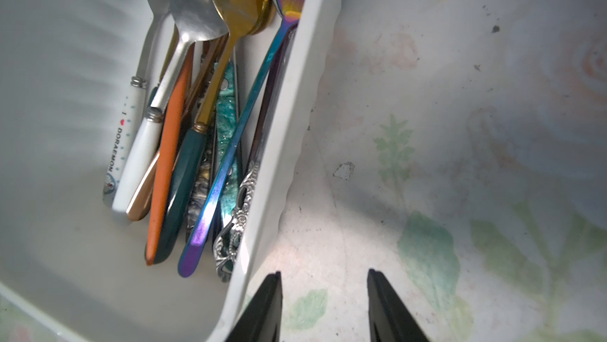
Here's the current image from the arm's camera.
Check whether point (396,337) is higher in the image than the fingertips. No.
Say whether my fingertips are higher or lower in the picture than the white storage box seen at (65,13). Lower.
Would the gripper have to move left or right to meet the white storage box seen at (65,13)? Left.
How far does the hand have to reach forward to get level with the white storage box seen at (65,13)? 7.9 cm.
